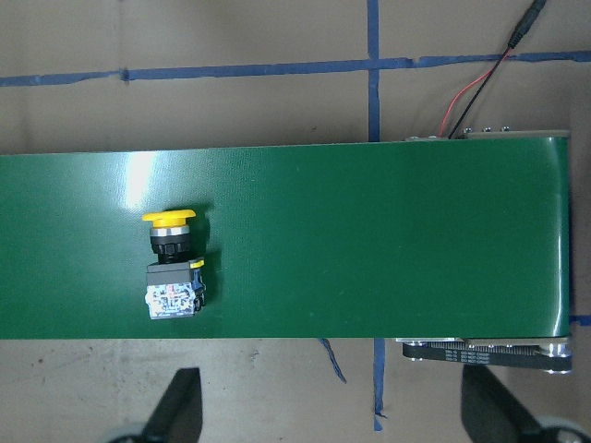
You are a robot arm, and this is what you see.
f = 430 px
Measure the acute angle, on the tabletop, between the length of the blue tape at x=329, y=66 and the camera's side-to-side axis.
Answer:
Approximately 1 degree.
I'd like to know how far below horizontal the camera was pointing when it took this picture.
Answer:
Approximately 86 degrees.
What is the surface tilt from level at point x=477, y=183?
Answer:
Approximately 1 degree.
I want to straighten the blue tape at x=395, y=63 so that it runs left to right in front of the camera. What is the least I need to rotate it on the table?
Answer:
Approximately 1 degree.
